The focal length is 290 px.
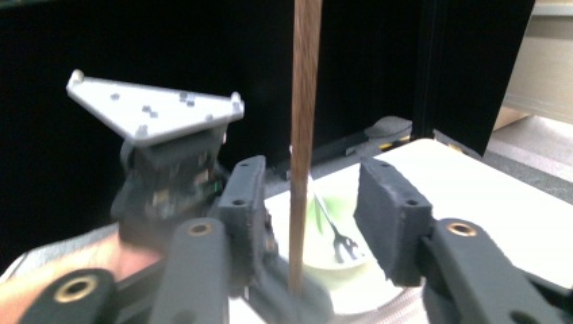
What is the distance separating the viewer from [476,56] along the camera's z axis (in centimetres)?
121.2

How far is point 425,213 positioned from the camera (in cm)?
7.2

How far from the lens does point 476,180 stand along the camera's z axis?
47.1 centimetres

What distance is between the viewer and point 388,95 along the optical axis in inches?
69.36

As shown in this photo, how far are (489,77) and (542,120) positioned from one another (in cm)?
90.3

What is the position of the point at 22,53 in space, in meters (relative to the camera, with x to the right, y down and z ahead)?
(-0.792, -0.324, 0.877)

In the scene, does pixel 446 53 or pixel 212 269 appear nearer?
pixel 212 269

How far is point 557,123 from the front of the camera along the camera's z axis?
5.559ft

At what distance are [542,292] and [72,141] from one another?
1276mm

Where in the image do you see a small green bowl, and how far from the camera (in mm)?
(331, 249), 388 mm

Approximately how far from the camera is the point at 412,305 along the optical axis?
1.043 feet

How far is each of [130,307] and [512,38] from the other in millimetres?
1416

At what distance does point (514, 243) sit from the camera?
1.187 feet

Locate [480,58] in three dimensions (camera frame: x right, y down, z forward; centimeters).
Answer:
(80.3, -42.3, 120.1)

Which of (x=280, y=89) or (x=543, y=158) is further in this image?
(x=543, y=158)

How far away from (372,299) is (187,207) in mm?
246

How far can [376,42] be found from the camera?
4.993 feet

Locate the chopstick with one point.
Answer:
[304, 101]

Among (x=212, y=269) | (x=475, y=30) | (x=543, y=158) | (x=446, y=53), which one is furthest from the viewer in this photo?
(x=543, y=158)
